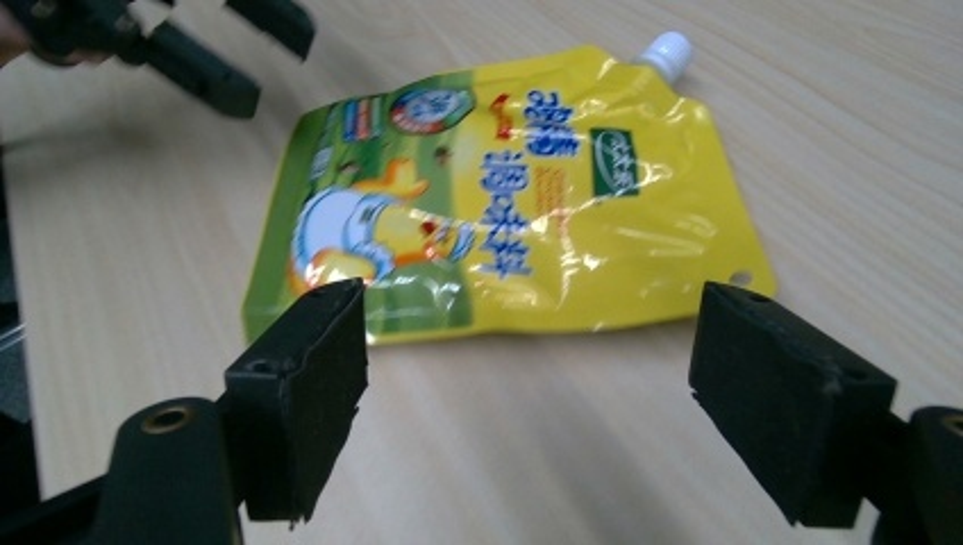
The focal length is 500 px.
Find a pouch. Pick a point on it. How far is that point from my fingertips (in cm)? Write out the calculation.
Where the fingertips would meet: at (519, 301), depth ≈ 11.2 cm
Pouch: at (512, 194), depth ≈ 20.4 cm
Forward = object depth − fingertip depth = 20.4 − 11.2 = 9.2 cm
Right of the fingertips ≈ 0.4 cm
Down from the fingertips ≈ -3.9 cm
Straight-line distance = √(forward² + right² + down²) = √(9.2² + 0.4² + (-3.9)²) = 10.0 cm
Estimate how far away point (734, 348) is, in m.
0.086
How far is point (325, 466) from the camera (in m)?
0.078
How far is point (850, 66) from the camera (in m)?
0.232
